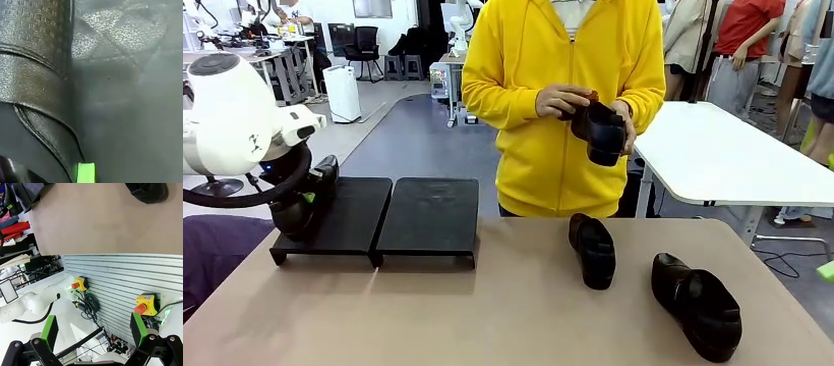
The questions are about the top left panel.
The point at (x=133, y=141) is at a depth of 9.1 in.
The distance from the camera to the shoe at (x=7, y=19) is 5.5 in.
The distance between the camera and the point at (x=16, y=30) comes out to 5.4 in.
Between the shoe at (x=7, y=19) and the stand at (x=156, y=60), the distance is 4.8 in.
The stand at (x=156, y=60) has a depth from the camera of 8.8 in.
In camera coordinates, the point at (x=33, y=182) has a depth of 6.2 in.
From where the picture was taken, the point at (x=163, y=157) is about 9.2 in away.
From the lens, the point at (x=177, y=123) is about 9.0 in away.
